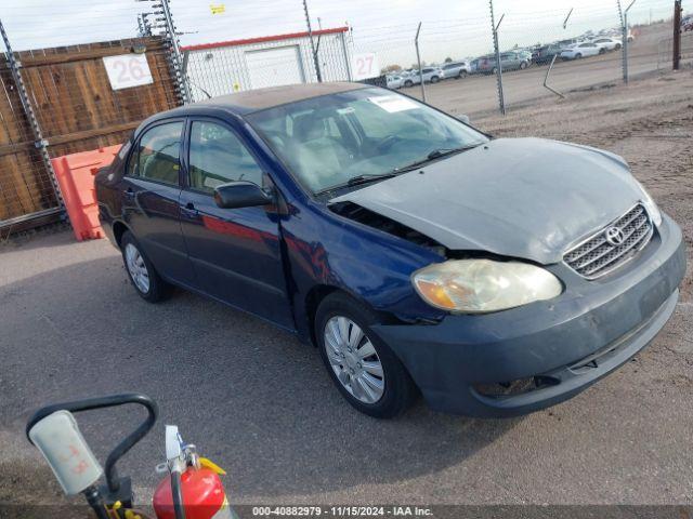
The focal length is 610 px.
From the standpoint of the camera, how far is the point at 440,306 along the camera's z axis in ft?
8.84

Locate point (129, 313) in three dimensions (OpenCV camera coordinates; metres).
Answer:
(-2.01, 0.50, 5.64)

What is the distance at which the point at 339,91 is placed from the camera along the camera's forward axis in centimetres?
446

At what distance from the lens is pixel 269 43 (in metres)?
27.0

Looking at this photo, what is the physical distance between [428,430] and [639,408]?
3.47 ft

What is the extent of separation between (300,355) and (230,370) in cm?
49

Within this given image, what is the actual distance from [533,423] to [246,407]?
5.47 ft

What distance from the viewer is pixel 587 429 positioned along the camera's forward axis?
296 centimetres

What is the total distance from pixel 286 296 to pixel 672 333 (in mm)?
2336

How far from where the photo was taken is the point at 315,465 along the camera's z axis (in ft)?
10.0

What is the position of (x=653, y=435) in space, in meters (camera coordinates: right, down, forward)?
(1.43, 0.82, 2.84)

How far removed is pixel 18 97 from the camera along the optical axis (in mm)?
9312

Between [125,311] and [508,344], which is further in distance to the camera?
[125,311]

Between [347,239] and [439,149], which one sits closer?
[347,239]

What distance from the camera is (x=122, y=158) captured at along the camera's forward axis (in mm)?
5477

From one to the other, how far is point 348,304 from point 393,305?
0.34m

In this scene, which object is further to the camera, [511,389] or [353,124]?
[353,124]

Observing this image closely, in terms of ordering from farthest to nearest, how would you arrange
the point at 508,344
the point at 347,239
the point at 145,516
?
the point at 347,239
the point at 508,344
the point at 145,516

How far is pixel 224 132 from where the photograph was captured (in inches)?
159

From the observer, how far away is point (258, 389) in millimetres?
3865

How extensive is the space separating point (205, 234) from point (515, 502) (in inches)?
105

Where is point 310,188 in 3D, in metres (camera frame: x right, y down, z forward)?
(-0.21, -0.41, 3.50)

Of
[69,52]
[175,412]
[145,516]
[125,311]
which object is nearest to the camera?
[145,516]
